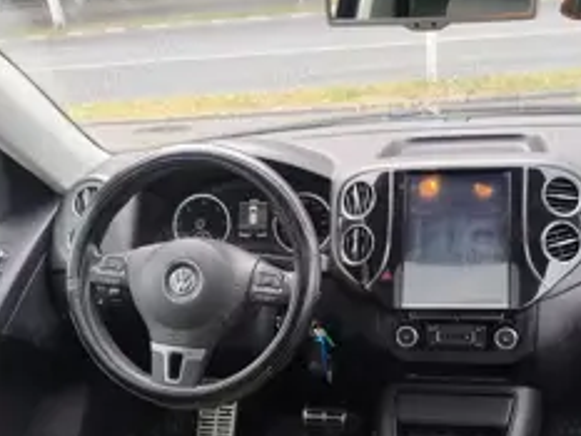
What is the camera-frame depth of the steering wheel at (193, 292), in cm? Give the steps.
Edges: (193, 145), (193, 408)
True size across the view ≈ 38.6 cm
Size in the image = 408 − 145 = 263 px
Focal length ≈ 690 px
Depth = focal length × true size ÷ size in the image = 690 × 38.6 ÷ 263 = 101.3 cm
